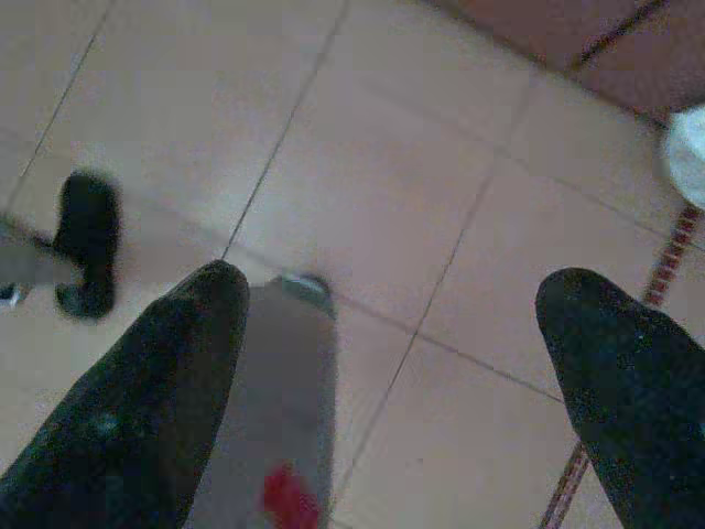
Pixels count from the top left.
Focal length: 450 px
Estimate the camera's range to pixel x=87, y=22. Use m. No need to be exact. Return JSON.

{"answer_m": 0.59}

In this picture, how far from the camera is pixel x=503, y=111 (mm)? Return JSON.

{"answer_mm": 637}

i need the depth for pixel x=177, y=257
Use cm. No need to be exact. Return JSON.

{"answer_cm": 61}

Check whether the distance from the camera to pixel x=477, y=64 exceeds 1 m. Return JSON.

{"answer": false}

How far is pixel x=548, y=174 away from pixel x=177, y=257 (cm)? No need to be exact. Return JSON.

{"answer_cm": 54}

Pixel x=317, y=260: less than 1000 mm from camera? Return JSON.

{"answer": true}

